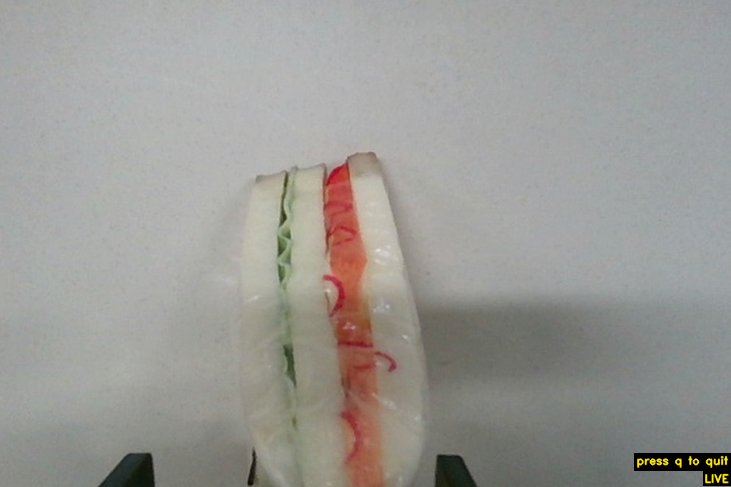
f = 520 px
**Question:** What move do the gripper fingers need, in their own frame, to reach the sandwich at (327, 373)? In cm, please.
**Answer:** 0.9 cm to the right / 3.3 cm up / 1.0 cm back

